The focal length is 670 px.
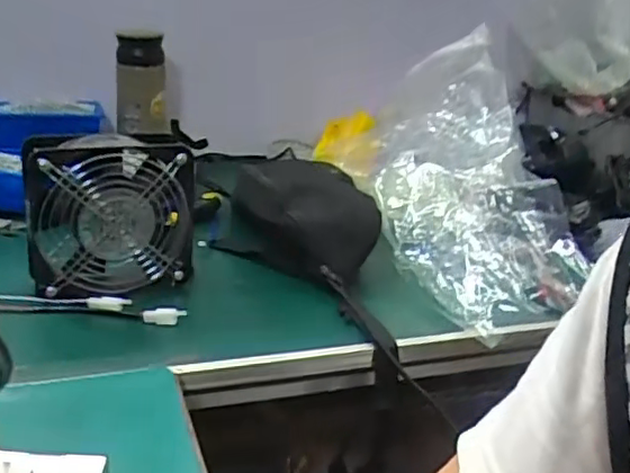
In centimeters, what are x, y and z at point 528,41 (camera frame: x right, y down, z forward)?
(34.6, -31.7, 108.4)

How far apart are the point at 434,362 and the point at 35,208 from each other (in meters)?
0.409

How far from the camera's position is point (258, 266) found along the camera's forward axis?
0.755m

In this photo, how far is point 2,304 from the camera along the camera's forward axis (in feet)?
1.997

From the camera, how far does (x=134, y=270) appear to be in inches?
25.59

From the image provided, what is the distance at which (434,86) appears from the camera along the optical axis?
3.191 ft

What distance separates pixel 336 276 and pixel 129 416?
293 mm

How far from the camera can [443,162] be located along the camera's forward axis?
80.0 cm

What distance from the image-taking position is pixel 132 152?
2.020 ft

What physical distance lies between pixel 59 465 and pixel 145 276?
34.5 cm

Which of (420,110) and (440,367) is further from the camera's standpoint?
(420,110)

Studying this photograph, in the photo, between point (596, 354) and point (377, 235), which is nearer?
point (596, 354)

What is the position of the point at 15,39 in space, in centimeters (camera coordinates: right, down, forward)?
(-42.3, -27.7, 94.2)

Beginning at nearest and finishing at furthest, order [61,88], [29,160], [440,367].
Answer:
[29,160] → [440,367] → [61,88]

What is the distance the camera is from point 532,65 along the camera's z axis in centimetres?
114.1

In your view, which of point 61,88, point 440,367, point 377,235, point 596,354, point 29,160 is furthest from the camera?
point 61,88

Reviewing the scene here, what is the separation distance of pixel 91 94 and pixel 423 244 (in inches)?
24.96

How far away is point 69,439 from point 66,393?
0.190 feet

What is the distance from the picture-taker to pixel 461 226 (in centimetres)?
73.6

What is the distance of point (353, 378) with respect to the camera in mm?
640

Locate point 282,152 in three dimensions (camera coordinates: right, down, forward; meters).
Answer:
(-0.051, -0.132, 1.054)

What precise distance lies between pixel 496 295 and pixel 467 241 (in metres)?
0.071

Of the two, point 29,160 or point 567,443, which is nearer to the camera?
point 567,443
